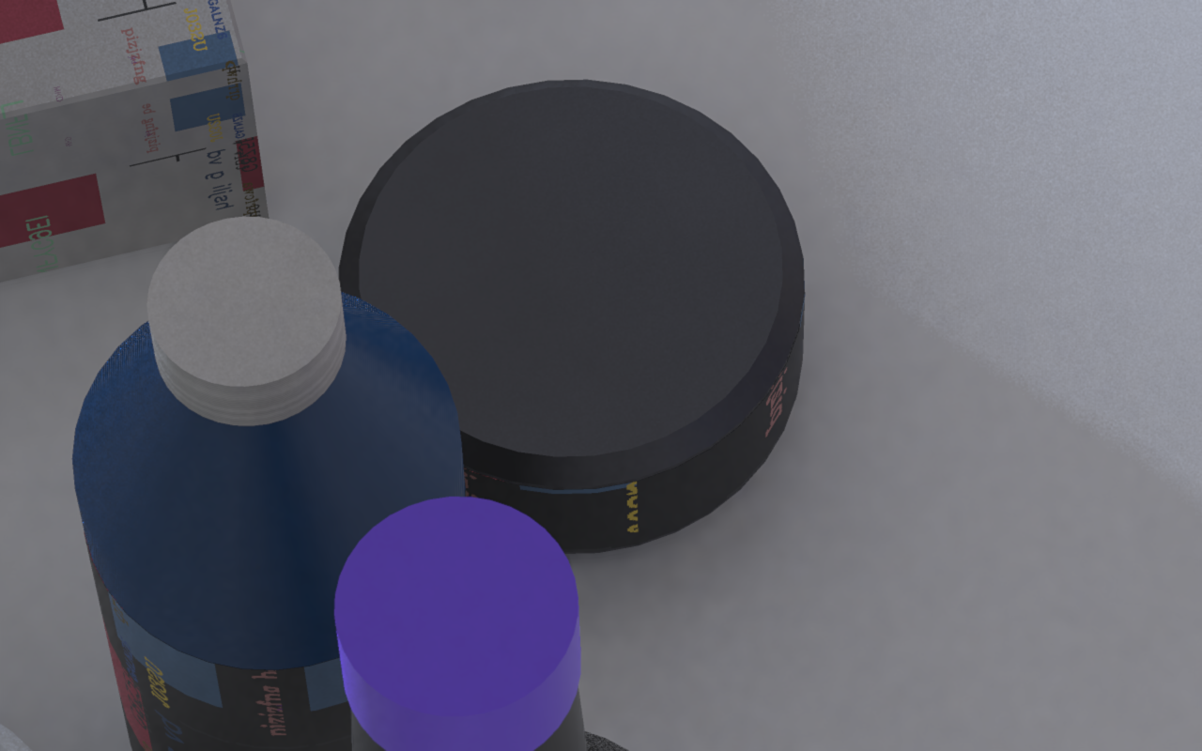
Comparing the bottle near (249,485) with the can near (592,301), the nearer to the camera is the bottle.
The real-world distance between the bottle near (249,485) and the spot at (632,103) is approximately eighteen centimetres.
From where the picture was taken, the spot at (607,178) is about one hundred two centimetres away.
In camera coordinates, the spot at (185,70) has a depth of one hundred centimetres.
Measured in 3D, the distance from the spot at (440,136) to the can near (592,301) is four centimetres.
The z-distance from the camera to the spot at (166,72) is one hundred centimetres.
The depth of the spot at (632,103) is one hundred three centimetres.
